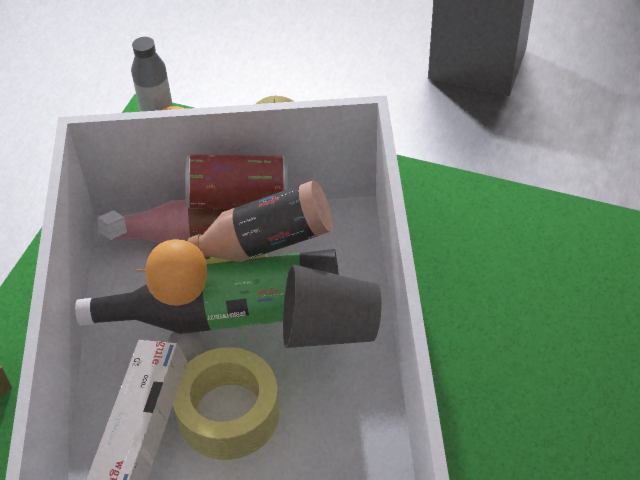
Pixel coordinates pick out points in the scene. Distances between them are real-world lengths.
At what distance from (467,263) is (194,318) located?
1.199ft

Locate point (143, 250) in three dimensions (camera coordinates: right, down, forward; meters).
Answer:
(-0.228, 0.014, 1.300)

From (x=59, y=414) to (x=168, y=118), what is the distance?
37.4cm

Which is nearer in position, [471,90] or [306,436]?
[306,436]

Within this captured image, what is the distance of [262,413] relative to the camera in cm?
108.7

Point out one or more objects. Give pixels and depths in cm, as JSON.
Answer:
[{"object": "bottle", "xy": [218, 300], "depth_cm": 111.5}]

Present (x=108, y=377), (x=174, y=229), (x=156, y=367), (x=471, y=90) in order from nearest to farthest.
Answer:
(x=156, y=367) → (x=108, y=377) → (x=174, y=229) → (x=471, y=90)

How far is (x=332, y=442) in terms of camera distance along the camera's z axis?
1.116 m

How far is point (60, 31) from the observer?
268.6 cm

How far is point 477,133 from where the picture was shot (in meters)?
2.395

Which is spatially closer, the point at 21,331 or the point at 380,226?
the point at 21,331

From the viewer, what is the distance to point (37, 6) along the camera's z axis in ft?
9.052

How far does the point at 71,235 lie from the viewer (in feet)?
3.920

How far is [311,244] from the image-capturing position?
1299 mm

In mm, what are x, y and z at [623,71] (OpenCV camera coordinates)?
(759, -422, 2522)

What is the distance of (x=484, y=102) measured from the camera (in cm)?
246.3

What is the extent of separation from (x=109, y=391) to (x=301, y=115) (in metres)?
0.400

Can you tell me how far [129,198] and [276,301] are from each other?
0.315 meters
